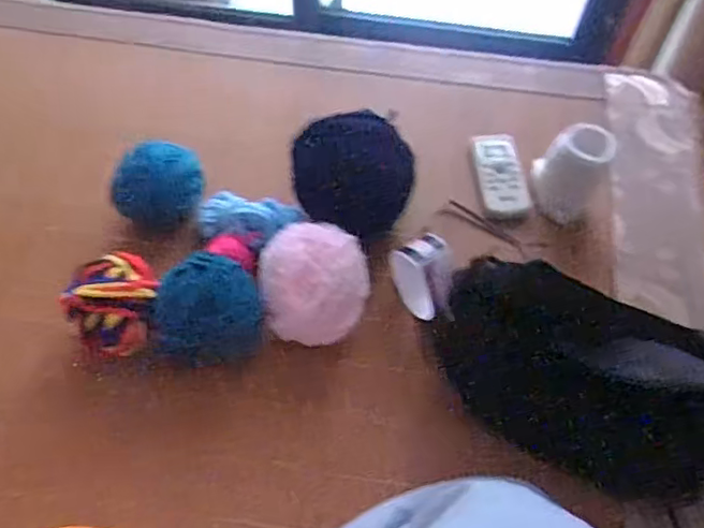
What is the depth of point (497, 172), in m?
0.752
